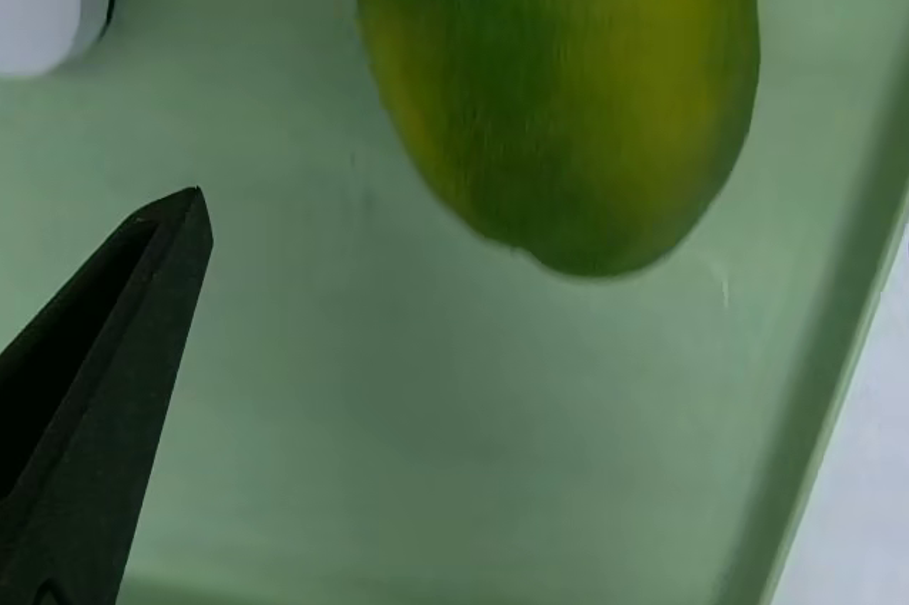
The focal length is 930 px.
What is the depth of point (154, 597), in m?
0.233
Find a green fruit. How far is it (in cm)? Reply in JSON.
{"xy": [557, 9], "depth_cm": 13.0}
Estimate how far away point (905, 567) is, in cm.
22.7
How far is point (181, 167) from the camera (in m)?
0.201
